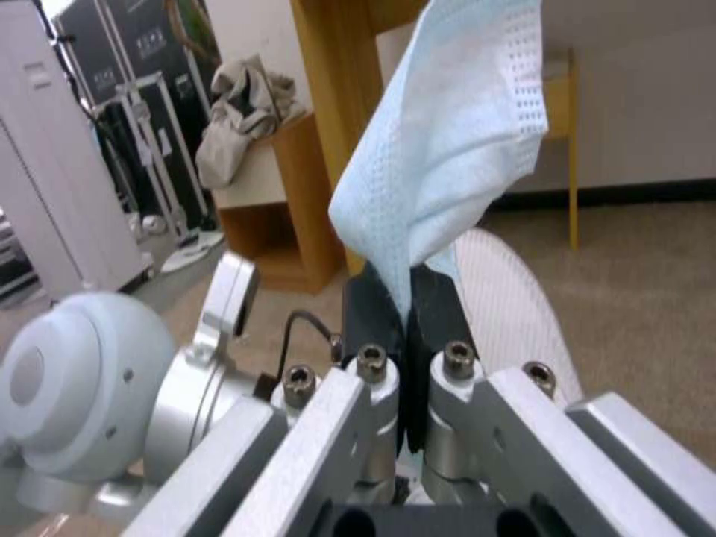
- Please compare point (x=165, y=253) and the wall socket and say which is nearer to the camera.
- Not visible.
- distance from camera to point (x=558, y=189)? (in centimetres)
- 126.2 cm.
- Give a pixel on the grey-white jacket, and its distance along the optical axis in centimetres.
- (x=245, y=112), 115.8 cm
